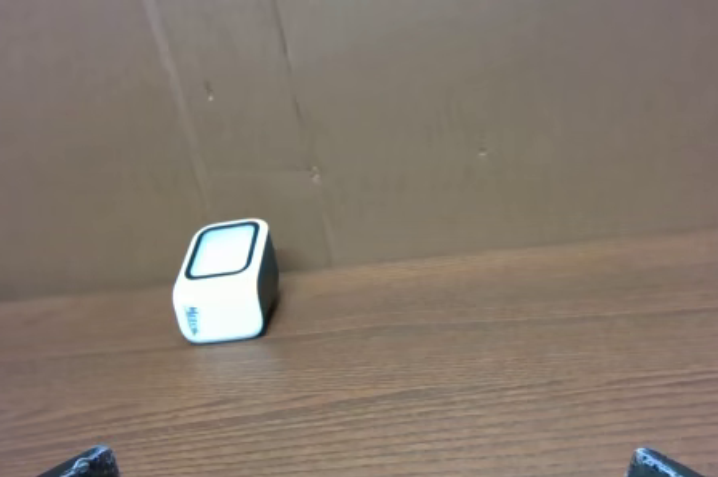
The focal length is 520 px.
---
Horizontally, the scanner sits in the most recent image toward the left.
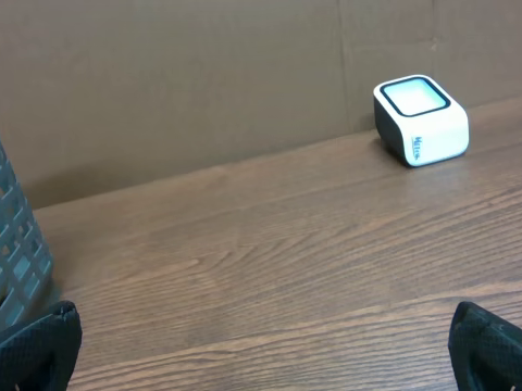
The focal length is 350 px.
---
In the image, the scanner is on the right.
